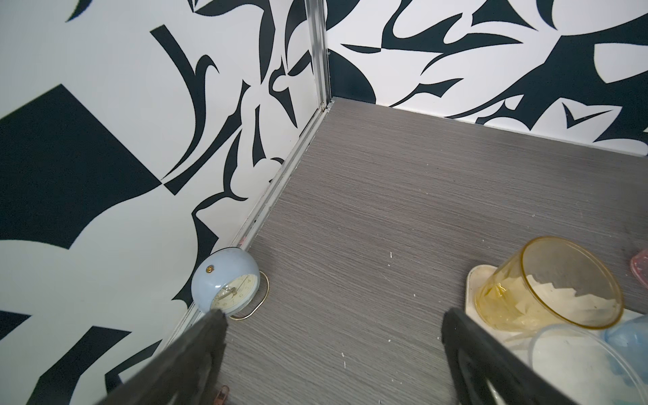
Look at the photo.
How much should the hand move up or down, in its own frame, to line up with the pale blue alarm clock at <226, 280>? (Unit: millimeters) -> down 136 mm
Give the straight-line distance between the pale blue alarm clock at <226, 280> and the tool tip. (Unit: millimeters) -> 243 mm
